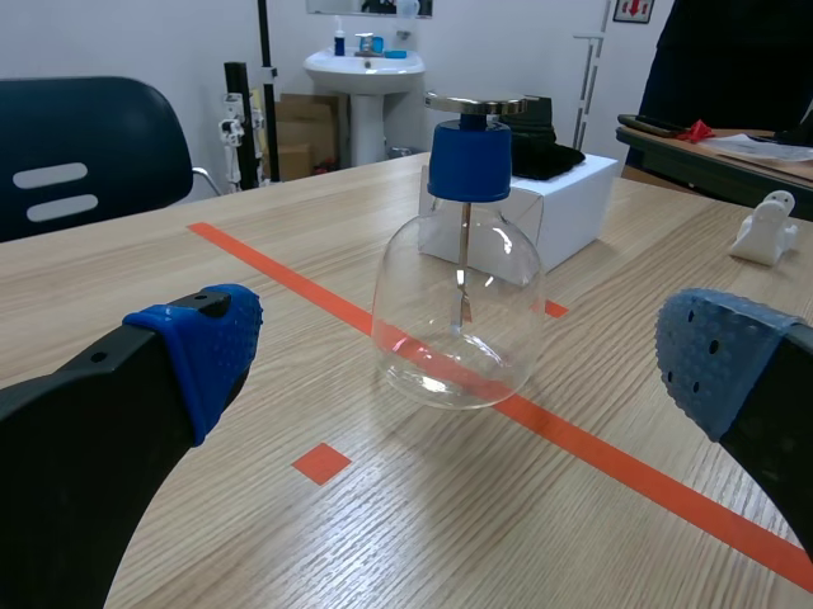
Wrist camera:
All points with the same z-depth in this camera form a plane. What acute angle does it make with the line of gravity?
29 degrees
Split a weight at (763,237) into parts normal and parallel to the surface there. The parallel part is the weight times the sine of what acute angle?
81 degrees
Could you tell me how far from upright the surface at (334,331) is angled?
90 degrees
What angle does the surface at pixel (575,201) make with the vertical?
1 degree
